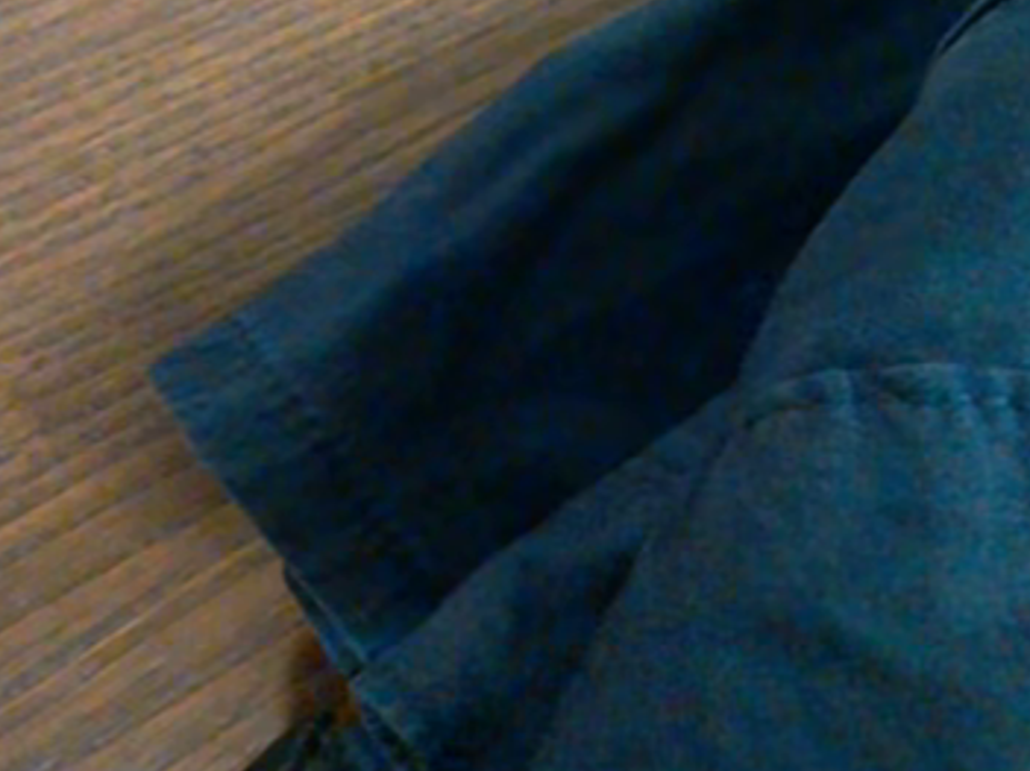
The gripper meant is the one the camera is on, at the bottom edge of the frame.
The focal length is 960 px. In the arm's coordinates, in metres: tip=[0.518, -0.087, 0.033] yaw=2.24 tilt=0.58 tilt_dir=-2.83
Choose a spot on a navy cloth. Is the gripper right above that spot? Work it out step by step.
Navy cloth: pixel (714, 315)
Spot straight below the gripper: (479, 686)
Error right in the picture ≈ 0.032 m
Error up in the picture ≈ 0.054 m
Picture right, in the arm's axes = (cos(yaw), sin(yaw)) = (cos(2.24), sin(2.24)) = (-0.620, 0.784)
Picture up, in the arm's axes = (-sin(yaw), cos(yaw)) = (-0.784, -0.620)
Move = error right × picture right + error up × picture up = 0.032 × (-0.620, 0.784) + 0.054 × (-0.784, -0.620) = (-0.062, -0.008) m
Goal = tip + move = (0.518, -0.087) + (-0.062, -0.008) = (0.456, -0.095) m
Distance to move = √((-0.062)² + (-0.008)²) = 0.063 m
Lined up (within 0.02 m)? 0.063 ≥ 0.02, so no
